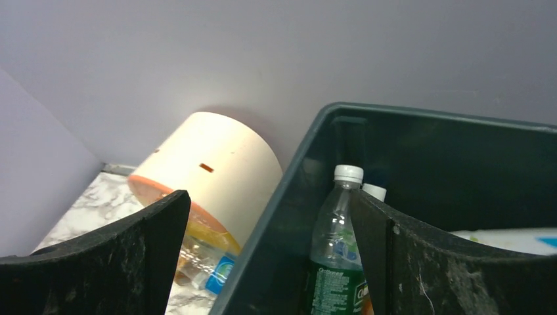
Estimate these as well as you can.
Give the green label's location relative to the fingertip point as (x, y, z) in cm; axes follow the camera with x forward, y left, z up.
[13.8, -6.4, -11.1]
